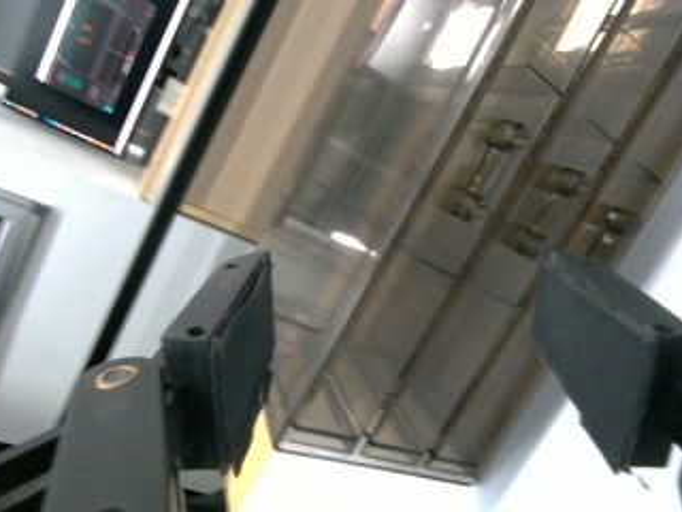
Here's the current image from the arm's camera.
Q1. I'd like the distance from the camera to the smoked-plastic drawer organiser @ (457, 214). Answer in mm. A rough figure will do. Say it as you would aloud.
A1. One hundred fifty-six millimetres

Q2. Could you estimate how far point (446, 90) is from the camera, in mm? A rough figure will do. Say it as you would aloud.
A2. One hundred fifty-five millimetres

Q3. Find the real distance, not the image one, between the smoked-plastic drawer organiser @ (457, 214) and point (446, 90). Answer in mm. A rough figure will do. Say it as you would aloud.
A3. Forty-two millimetres

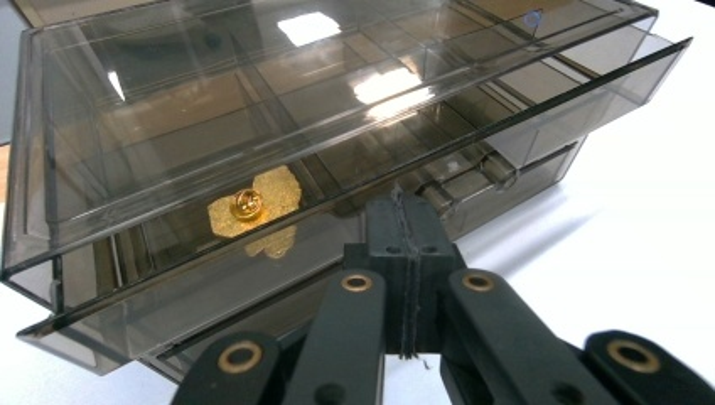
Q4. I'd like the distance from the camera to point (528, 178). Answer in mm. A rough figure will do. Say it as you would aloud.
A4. One hundred ninety-nine millimetres

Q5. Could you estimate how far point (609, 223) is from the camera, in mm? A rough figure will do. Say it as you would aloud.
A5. Two hundred ten millimetres

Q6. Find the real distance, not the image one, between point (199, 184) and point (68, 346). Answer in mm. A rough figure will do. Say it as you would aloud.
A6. Fifty-four millimetres

